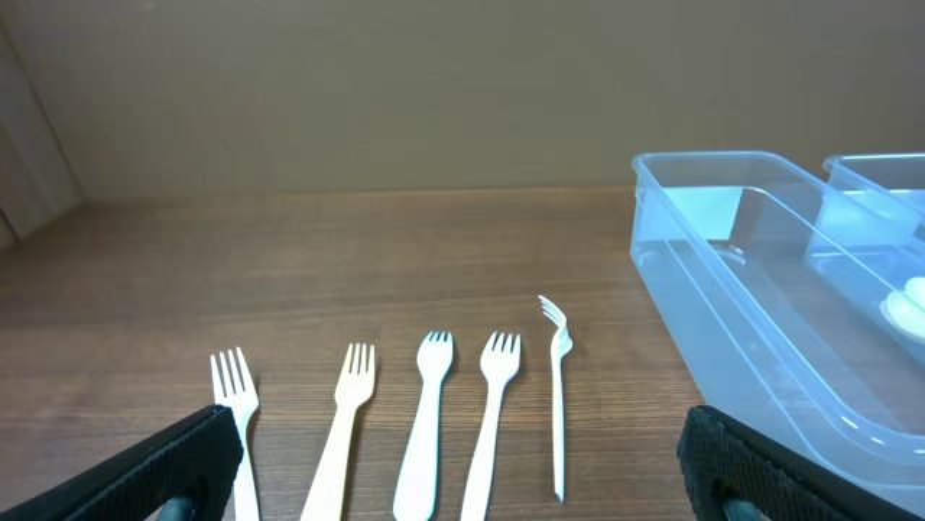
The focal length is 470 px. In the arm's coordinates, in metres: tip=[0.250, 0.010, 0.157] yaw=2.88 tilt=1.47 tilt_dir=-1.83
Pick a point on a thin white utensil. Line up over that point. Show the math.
Thin white utensil: pixel (415, 492)
Spot straight below the gripper: below the picture
Error right in the picture ≈ -0.031 m
Error up in the picture ≈ 0.090 m
Picture right, in the arm's axes = (cos(yaw), sin(yaw)) = (cos(2.88), sin(2.88)) = (-0.966, 0.259)
Picture up, in the arm's axes = (-sin(yaw), cos(yaw)) = (-0.259, -0.966)
Move = error right * picture right + error up * picture up = -0.031 * (-0.966, 0.259) + 0.090 * (-0.259, -0.966) = (0.007, -0.095) m
New position = tip + move = (0.250, 0.010) + (0.007, -0.095) = (0.257, -0.085) m
Length of the move = sqrt(0.007^2 + (-0.095)^2) = 0.095 m
Already lined up (within 0.02 m)? 0.095 >= 0.02, so no
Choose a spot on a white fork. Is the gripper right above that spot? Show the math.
White fork: pixel (242, 400)
Spot straight below the gripper: below the picture
Error right in the picture ≈ -0.158 m
Error up in the picture ≈ 0.160 m
Picture right, in the arm's axes = (cos(yaw), sin(yaw)) = (cos(2.88), sin(2.88)) = (-0.966, 0.259)
Picture up, in the arm's axes = (-sin(yaw), cos(yaw)) = (-0.259, -0.966)
Move = error right * picture right + error up * picture up = -0.158 * (-0.966, 0.259) + 0.160 * (-0.259, -0.966) = (0.111, -0.195) m
New position = tip + move = (0.250, 0.010) + (0.111, -0.195) = (0.361, -0.185) m
Length of the move = sqrt(0.111^2 + (-0.195)^2) = 0.224 m
Lined up (within 0.02 m)? 0.224 >= 0.02, so no
